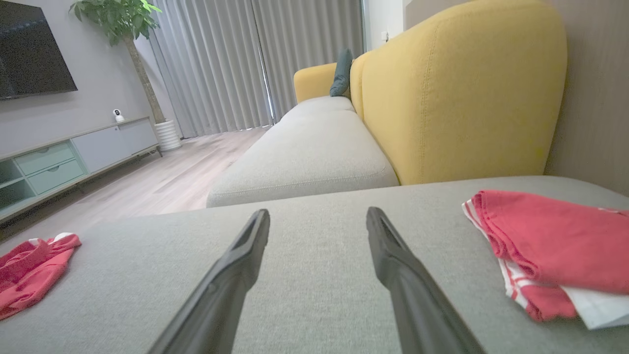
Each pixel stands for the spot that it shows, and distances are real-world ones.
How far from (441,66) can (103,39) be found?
12.394 feet

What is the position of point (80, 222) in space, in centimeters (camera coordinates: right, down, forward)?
(-155.9, 16.7, 155.1)

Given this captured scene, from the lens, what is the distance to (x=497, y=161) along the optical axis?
0.530m

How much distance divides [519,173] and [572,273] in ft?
1.455

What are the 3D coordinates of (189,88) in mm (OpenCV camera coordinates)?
(-1894, -1650, 3617)

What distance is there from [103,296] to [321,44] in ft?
12.381

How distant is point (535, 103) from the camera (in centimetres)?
46.8

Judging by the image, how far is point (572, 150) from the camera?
0.477 m

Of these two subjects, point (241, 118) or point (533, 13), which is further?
point (241, 118)

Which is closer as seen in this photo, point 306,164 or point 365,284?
point 365,284

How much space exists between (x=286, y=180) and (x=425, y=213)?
0.406 metres

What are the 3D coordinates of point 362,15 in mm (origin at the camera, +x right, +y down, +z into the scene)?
(619, -2385, 3117)

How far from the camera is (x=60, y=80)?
2086 millimetres

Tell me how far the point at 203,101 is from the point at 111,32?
1295 mm

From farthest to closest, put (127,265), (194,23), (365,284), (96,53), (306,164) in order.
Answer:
1. (194,23)
2. (96,53)
3. (306,164)
4. (127,265)
5. (365,284)

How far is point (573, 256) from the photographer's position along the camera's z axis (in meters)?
0.207

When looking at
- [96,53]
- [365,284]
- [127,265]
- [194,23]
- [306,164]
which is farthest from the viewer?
[194,23]

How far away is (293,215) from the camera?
40.7 cm

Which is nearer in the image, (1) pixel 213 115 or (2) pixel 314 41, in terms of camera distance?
(2) pixel 314 41

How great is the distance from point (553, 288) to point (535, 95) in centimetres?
45.7

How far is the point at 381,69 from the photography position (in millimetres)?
834

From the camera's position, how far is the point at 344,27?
319.4 cm

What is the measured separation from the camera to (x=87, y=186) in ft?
7.755
